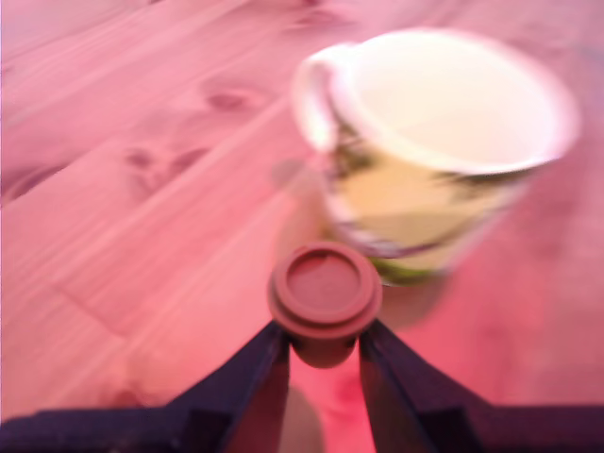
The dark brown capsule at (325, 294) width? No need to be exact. From the image, the width of the dark brown capsule at (325, 294) is estimated at 3 centimeters.
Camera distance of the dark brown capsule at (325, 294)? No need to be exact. The dark brown capsule at (325, 294) is at a depth of 10 centimeters.
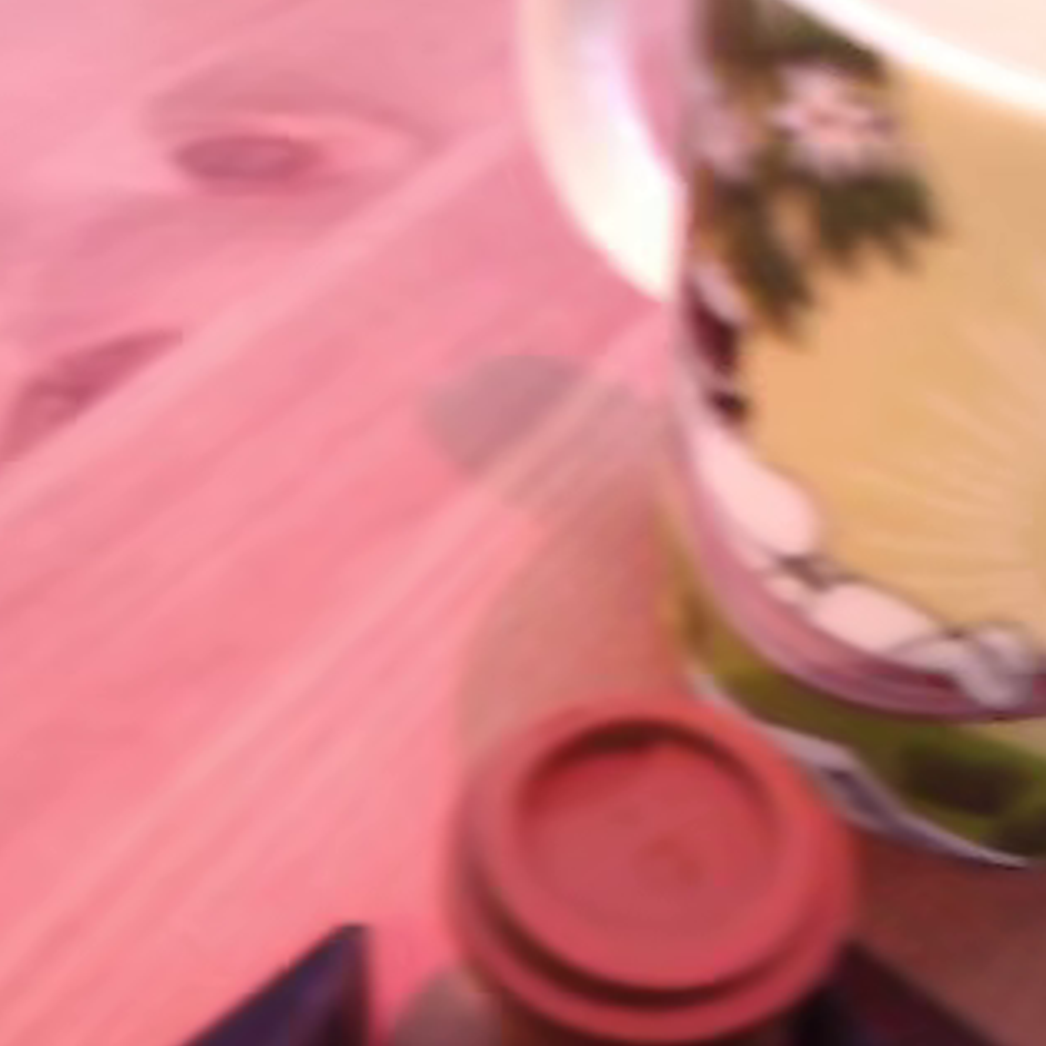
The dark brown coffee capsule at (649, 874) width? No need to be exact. From the image, the width of the dark brown coffee capsule at (649, 874) is estimated at 3 centimeters.
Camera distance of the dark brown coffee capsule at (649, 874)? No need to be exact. The dark brown coffee capsule at (649, 874) is at a depth of 11 centimeters.
